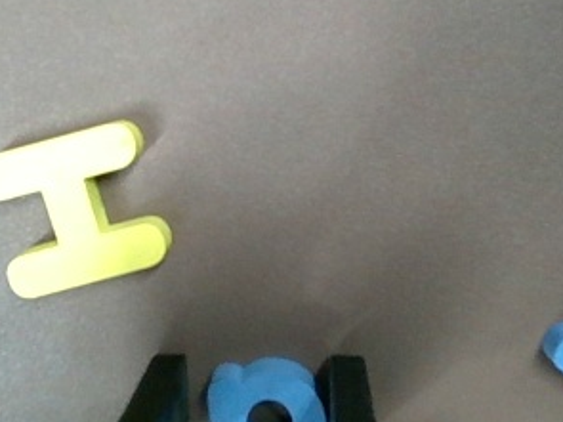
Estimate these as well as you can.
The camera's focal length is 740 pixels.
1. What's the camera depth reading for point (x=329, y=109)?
5.8 inches
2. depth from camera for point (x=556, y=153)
5.9 inches
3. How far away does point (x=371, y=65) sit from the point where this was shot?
5.7 inches
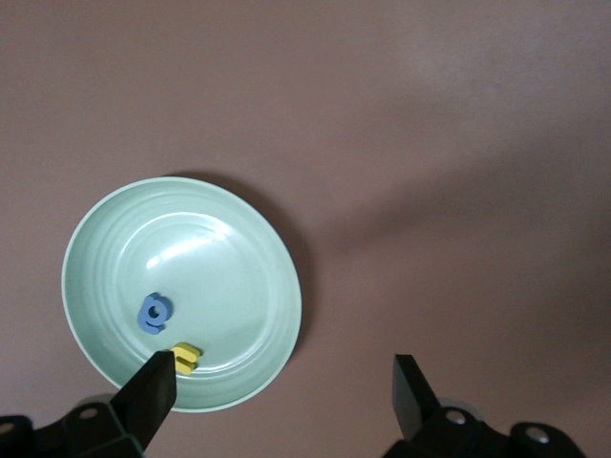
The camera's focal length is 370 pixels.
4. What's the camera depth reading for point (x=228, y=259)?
12.1 inches
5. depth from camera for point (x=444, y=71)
10.8 inches
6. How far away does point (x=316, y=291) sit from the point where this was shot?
12.3 inches
